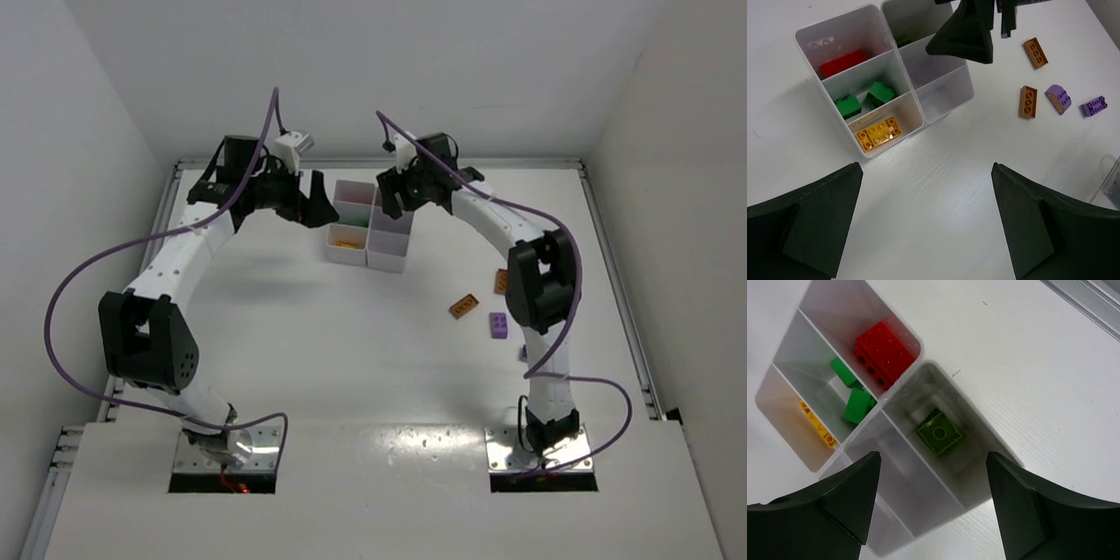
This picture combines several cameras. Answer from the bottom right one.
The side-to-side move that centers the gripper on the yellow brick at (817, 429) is 13 centimeters to the left.
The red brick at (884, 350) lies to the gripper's left.
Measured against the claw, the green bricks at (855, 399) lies left.
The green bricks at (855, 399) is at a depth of 22 centimeters.
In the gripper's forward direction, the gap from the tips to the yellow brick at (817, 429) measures 8 centimeters.
